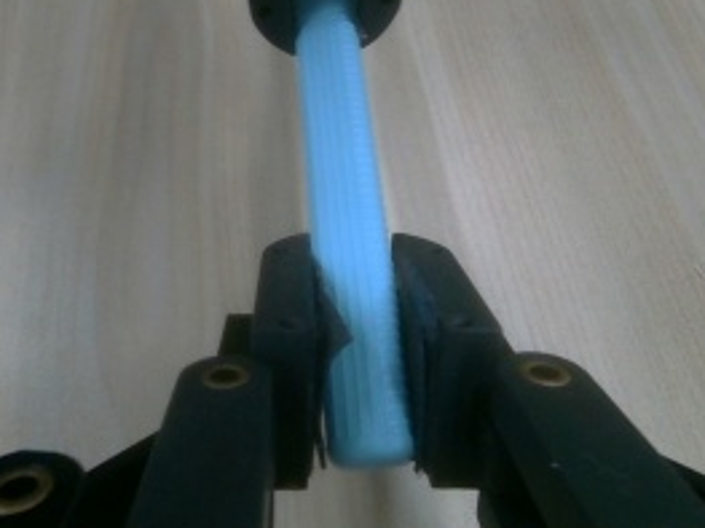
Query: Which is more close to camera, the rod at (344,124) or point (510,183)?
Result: the rod at (344,124)
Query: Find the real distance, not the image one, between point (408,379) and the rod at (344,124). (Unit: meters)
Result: 0.040 m
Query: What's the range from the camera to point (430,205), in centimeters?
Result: 14.8 cm
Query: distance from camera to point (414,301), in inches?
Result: 3.2 in
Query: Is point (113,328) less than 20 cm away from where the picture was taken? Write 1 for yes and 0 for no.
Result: 1
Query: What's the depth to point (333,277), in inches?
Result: 3.4 in
